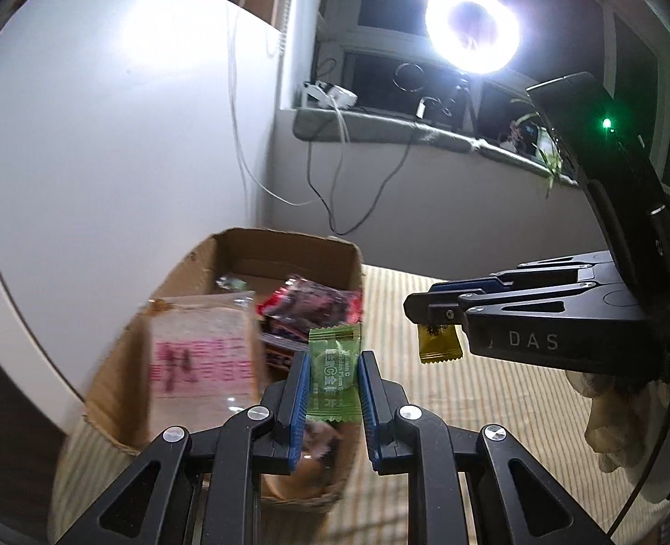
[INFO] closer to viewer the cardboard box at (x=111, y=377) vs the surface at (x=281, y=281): cardboard box at (x=111, y=377)
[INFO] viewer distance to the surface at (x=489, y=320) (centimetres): 9
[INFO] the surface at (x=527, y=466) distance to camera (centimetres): 5
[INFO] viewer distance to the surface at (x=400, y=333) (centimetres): 29
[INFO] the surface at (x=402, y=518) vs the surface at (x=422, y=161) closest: surface at (x=402, y=518)
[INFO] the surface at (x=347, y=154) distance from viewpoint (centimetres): 61
